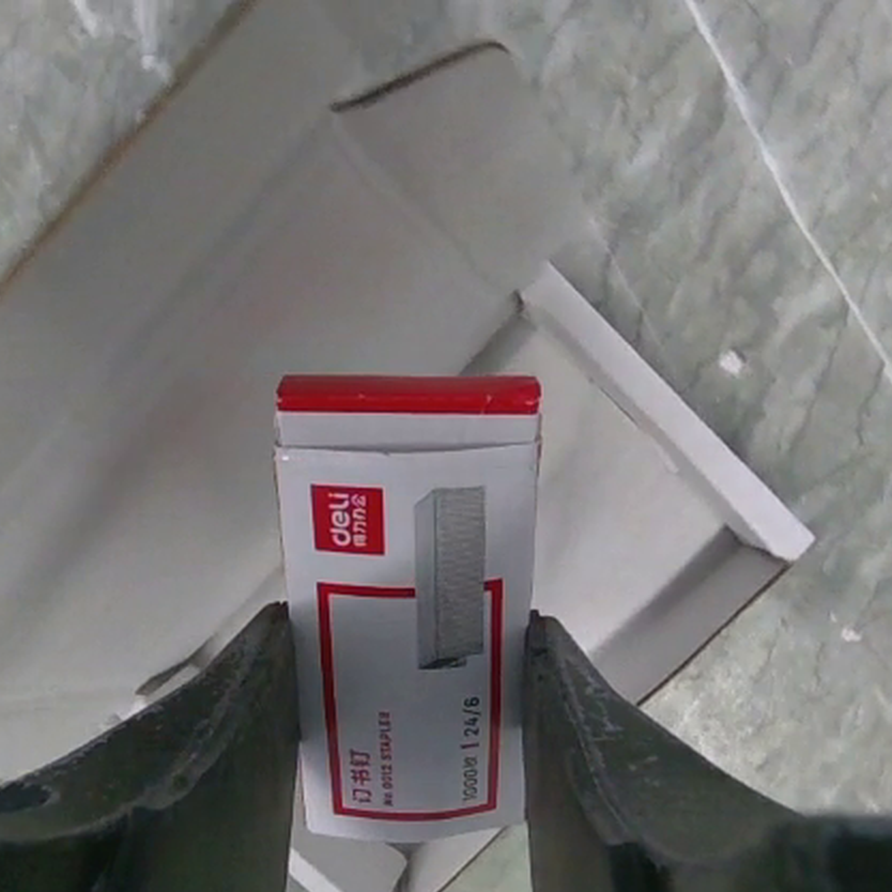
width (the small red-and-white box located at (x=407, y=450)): 3.5 cm
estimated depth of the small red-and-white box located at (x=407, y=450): 12.6 cm
